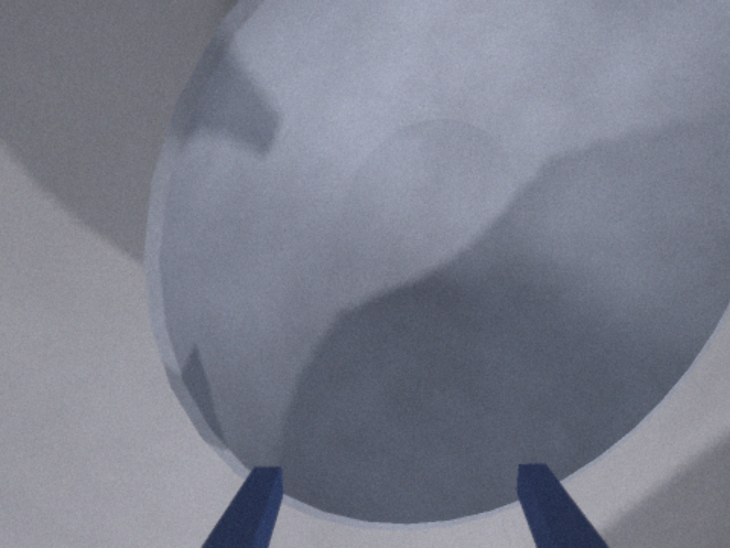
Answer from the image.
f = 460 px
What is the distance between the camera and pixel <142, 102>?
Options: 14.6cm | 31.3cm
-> 14.6cm
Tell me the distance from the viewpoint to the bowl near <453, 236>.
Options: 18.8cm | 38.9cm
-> 18.8cm
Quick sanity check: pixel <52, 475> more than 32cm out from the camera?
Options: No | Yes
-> No
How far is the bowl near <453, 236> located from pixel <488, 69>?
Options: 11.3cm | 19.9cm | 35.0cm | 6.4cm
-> 6.4cm
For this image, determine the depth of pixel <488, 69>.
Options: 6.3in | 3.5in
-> 6.3in
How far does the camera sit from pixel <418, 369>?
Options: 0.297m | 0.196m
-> 0.196m
